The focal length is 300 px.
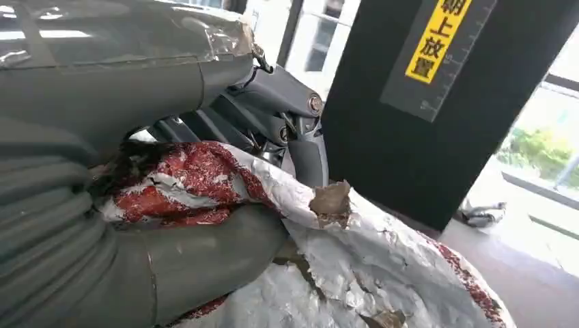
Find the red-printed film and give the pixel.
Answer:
(382,266)

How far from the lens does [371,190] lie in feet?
1.167

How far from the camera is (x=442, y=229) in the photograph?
0.338 m

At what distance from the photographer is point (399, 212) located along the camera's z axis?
0.350m
